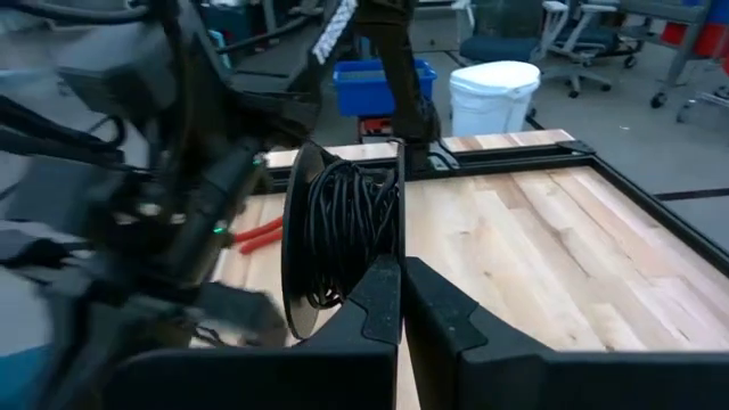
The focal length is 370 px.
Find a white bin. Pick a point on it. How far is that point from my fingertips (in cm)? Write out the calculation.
Where the fingertips would meet: pixel (402, 269), depth ≈ 10.9 cm
White bin: pixel (494, 87), depth ≈ 171.7 cm
Forward = object depth - fingertip depth = 171.7 - 10.9 = 160.8 cm
Right of the fingertips ≈ 59.1 cm
Down from the fingertips ≈ -57.9 cm
Total distance = √(forward² + right² + down²) = √(160.8² + 59.1² + (-57.9)²) = 180.8 cm
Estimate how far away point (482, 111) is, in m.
1.795
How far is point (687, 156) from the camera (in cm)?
231.0
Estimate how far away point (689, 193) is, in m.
1.996
